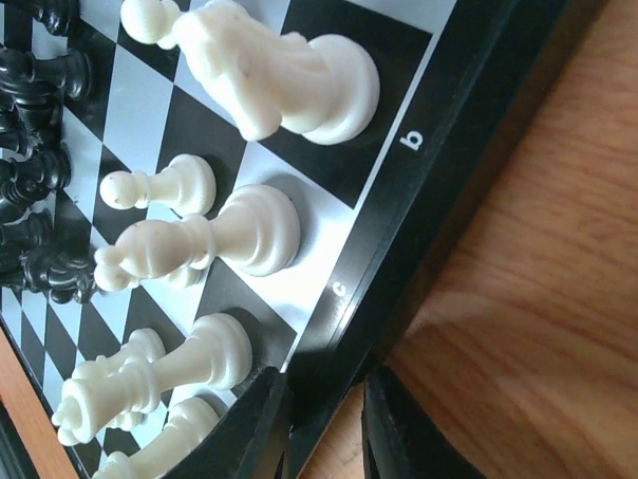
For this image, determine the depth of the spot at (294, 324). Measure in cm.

9.7 centimetres.

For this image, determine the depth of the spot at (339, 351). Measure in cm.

9.0 centimetres.

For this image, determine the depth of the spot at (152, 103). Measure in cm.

12.2 centimetres.

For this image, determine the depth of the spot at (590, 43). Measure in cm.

6.3 centimetres.

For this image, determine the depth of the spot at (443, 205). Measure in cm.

7.4 centimetres.

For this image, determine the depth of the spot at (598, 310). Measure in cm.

6.7 centimetres.

